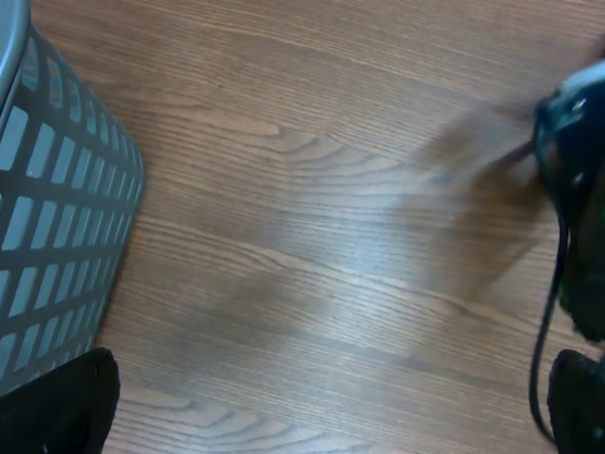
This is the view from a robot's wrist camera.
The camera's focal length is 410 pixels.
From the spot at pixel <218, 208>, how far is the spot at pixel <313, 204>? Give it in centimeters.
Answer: ~9 cm.
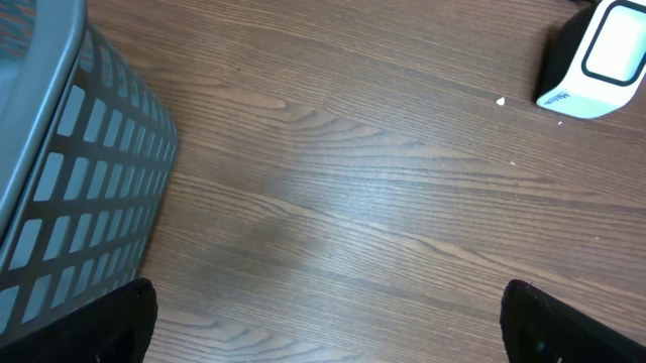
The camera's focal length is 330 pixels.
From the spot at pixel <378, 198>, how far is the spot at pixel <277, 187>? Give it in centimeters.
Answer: ~13 cm.
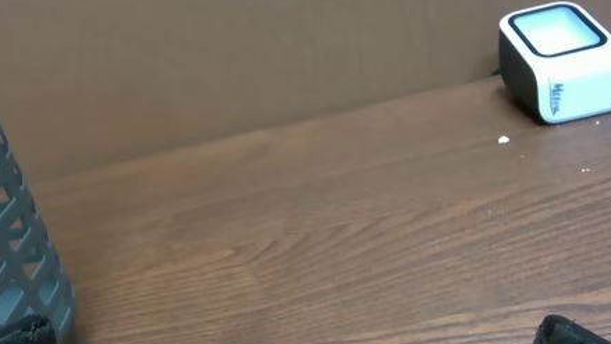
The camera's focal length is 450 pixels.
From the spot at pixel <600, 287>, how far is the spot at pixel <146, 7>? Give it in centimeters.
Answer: ~54 cm.
